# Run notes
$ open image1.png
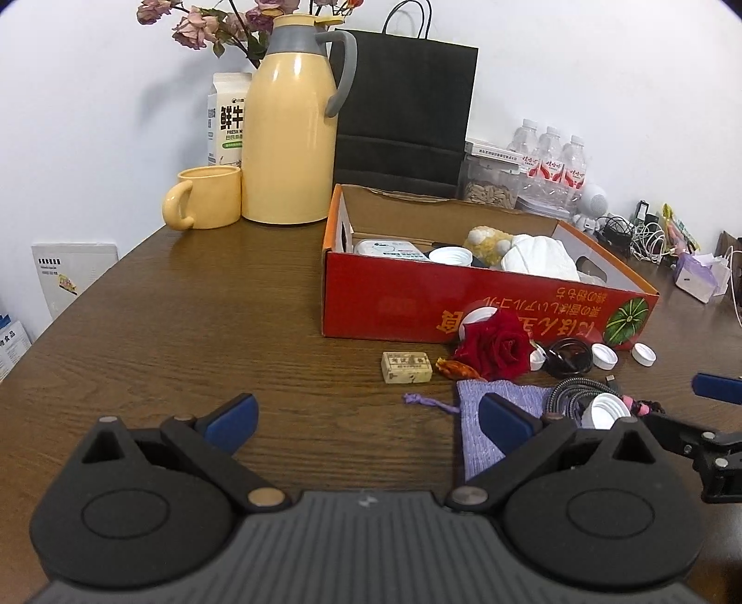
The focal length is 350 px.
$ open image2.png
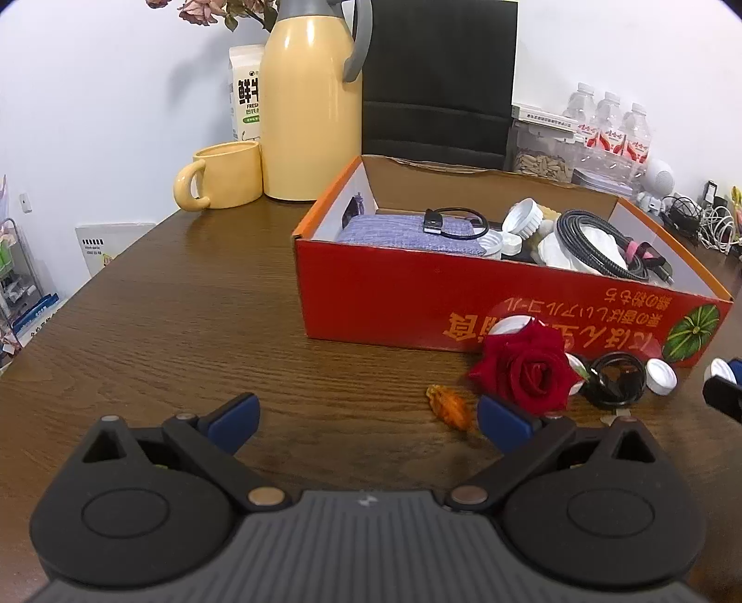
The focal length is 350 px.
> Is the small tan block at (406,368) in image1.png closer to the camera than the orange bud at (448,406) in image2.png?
No
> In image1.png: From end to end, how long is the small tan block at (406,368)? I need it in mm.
35
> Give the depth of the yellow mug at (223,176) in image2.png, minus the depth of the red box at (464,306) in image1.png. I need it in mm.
148
